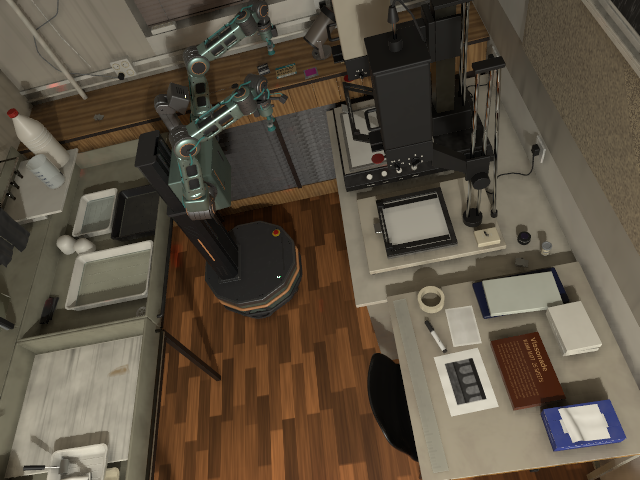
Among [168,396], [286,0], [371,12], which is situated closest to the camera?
[371,12]

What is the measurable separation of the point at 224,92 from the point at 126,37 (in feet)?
2.05

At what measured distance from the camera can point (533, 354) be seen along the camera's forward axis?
5.378ft

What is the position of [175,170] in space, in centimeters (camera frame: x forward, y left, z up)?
(203.0, 61.0, 29.3)

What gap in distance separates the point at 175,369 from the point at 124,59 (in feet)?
5.88

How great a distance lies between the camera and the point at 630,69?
4.090ft

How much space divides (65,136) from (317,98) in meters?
1.42

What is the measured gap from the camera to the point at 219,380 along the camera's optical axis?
8.916 ft

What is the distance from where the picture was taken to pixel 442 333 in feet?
5.83

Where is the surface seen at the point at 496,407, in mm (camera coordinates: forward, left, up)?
(1603, -589, -558)

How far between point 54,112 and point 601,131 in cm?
281.4

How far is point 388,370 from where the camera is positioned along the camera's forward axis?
1911 millimetres

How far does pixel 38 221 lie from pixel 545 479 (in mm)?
2754

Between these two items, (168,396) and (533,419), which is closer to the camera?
(533,419)

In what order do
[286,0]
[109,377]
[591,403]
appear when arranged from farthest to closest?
[286,0], [109,377], [591,403]

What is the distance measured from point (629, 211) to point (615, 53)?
44.2 cm

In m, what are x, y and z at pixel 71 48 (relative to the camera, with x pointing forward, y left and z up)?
(2.645, 1.367, 1.053)

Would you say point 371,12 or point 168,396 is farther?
point 168,396

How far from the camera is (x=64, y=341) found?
212.6 centimetres

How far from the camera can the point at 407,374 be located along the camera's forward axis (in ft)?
5.66

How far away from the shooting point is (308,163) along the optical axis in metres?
3.05

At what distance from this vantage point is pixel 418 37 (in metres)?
1.36

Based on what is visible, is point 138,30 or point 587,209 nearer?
point 587,209
